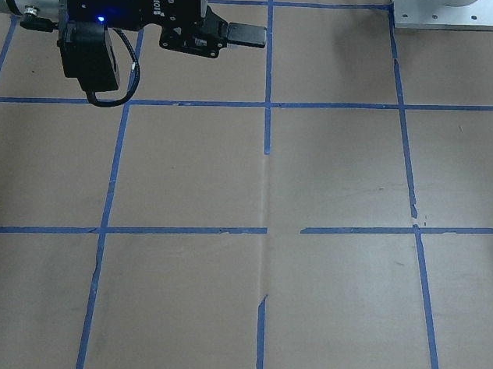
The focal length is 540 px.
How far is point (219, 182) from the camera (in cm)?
89.3
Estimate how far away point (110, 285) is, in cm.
79.8
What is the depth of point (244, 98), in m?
0.976
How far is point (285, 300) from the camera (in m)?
0.800
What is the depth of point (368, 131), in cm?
95.0
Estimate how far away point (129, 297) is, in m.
0.793
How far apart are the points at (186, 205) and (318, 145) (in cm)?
24.4
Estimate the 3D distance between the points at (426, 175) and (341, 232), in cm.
17.8
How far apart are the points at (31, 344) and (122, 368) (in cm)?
13.3
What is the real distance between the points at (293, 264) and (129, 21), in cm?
47.4
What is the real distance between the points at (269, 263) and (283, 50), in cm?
41.4
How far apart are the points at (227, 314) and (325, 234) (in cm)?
19.0
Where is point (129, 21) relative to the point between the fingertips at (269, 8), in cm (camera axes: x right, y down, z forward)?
-12.0, 1.9, -3.2
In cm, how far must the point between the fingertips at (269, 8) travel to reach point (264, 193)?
42.7
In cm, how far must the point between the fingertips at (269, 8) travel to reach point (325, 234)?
43.7
